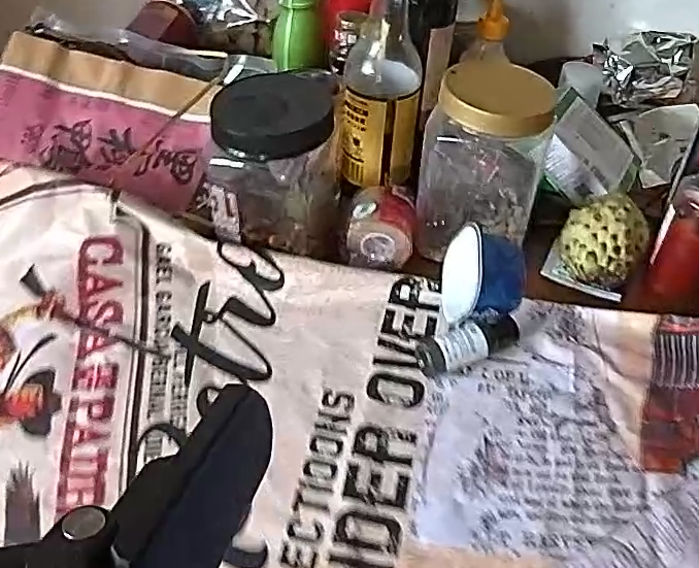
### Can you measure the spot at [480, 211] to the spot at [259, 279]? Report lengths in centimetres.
18.1

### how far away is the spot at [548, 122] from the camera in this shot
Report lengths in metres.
0.446

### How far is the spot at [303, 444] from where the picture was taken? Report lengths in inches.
16.5

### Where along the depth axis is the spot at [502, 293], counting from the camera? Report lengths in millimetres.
449

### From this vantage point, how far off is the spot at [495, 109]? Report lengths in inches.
17.0

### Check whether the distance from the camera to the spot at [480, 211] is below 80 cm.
Yep.

